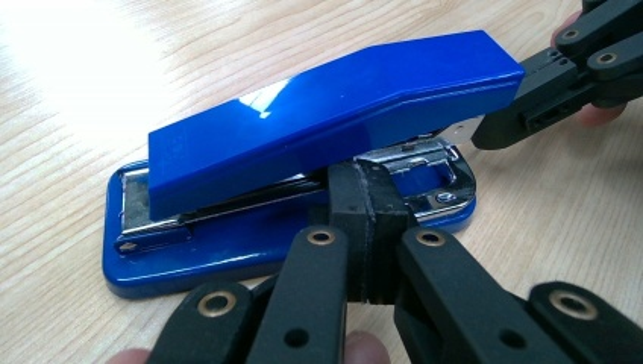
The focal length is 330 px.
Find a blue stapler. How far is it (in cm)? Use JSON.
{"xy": [213, 203], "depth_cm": 9.3}
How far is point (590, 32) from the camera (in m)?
0.118
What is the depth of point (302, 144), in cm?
8.6
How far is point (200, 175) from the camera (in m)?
0.085
